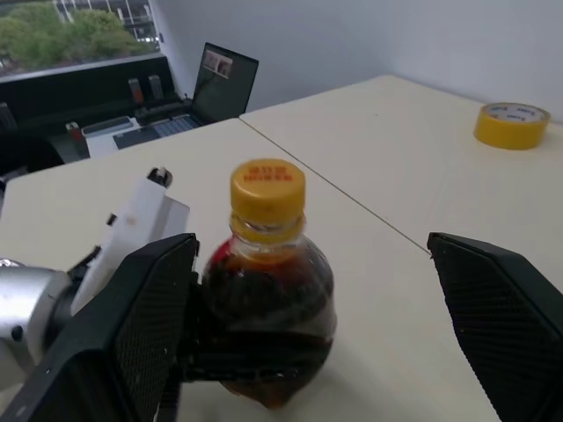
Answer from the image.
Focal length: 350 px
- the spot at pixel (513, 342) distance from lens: 6.7 cm
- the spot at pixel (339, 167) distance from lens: 49.4 cm
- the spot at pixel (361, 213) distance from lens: 40.5 cm
